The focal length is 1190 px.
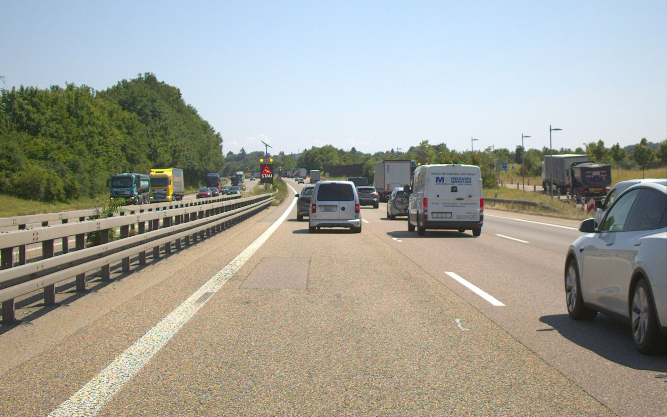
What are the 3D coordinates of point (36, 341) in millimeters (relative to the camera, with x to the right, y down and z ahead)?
(-2919, 1356, 11811)

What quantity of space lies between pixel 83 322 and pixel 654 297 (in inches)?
250

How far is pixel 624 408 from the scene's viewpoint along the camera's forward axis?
332 inches

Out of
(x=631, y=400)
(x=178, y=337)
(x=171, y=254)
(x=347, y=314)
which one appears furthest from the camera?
(x=171, y=254)

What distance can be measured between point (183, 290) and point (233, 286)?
113 cm

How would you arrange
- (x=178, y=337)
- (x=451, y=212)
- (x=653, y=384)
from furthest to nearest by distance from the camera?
(x=451, y=212)
(x=178, y=337)
(x=653, y=384)

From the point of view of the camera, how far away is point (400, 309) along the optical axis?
604 inches

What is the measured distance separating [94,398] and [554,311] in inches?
307

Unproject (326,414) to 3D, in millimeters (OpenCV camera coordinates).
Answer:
(-31, 1433, 8153)

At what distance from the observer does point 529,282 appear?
19.7m

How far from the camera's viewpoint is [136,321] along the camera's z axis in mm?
13580

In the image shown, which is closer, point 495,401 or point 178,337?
point 495,401

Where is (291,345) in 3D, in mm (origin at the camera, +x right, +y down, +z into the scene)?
(-391, 1366, 11602)

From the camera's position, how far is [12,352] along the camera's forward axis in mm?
11140

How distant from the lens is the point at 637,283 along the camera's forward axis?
37.4ft

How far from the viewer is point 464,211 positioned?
36304mm

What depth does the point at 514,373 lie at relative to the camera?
9923mm

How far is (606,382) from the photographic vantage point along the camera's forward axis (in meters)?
9.43

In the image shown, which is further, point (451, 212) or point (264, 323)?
point (451, 212)

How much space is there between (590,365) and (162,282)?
402 inches

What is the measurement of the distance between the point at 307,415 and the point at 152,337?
4.43 m

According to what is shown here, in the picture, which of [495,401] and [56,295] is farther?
[56,295]

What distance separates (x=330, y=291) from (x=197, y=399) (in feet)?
29.9
